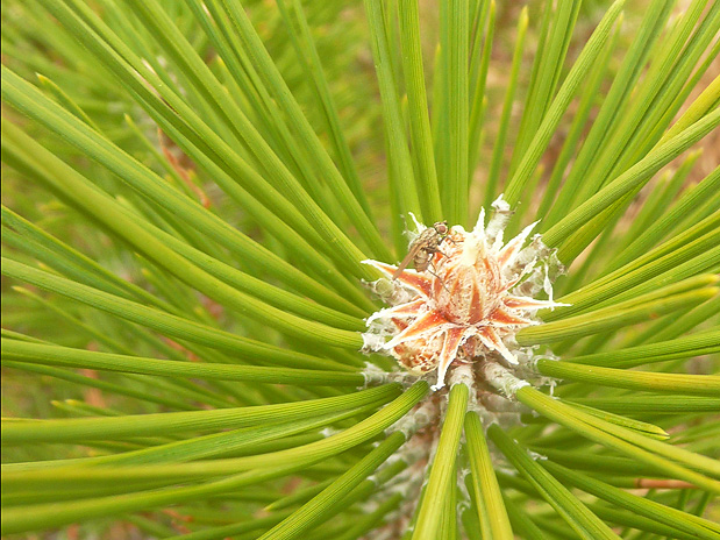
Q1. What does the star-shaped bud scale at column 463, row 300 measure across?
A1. 1.4 centimeters.

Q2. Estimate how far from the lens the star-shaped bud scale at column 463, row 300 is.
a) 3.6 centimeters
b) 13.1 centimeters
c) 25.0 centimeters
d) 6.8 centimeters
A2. d)

